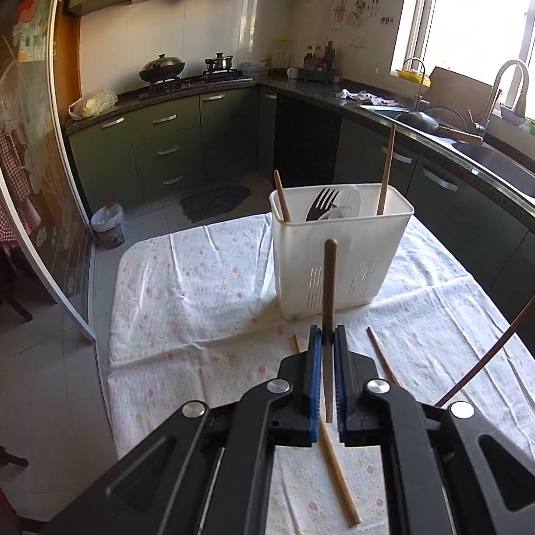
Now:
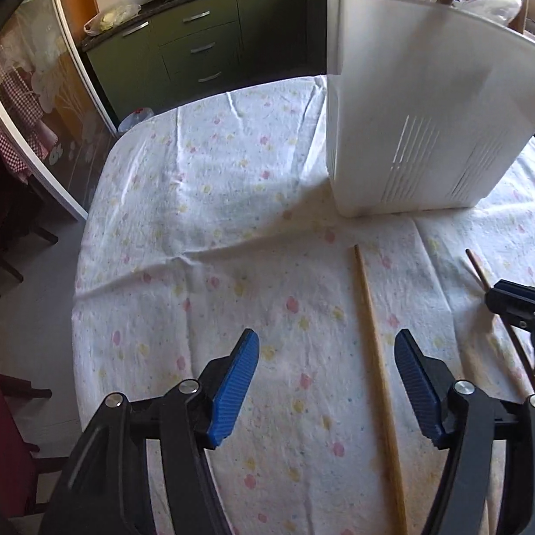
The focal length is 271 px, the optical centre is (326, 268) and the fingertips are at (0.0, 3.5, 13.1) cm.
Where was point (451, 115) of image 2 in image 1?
[335, 263]
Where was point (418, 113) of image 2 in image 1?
[318, 265]
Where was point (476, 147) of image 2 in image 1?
[357, 273]
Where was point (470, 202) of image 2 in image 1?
[367, 299]
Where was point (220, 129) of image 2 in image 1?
[204, 259]
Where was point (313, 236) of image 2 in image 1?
[270, 332]
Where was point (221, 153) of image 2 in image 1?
[208, 278]
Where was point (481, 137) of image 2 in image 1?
[356, 268]
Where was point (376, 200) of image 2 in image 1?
[303, 309]
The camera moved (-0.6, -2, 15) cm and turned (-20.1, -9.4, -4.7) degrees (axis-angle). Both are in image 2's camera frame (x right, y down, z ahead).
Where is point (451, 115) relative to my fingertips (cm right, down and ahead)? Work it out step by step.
Match in image 1: (335, 263)
Lens distortion: too large to triangulate
Estimated depth ~ 11.5 cm
Right of the camera ~ 6.6 cm
Down from the camera ~ -8.1 cm
From the fingertips = (right, down, depth) - fingertips = (6.6, -8.1, 11.5) - (0.0, 3.5, 13.1) = (6.6, -11.6, -1.6) cm
Would closing now pinch that exact spot? no
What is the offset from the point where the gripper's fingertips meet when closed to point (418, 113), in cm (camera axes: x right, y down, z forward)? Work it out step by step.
Match in image 1: (318, 265)
Lens distortion: too large to triangulate
Estimated depth ~ 11.4 cm
Right of the camera ~ 4.7 cm
Down from the camera ~ -7.8 cm
From the fingertips = (right, down, depth) - fingertips = (4.7, -7.8, 11.4) - (0.0, 3.5, 13.1) = (4.7, -11.3, -1.7) cm
Would closing now pinch that exact spot? no
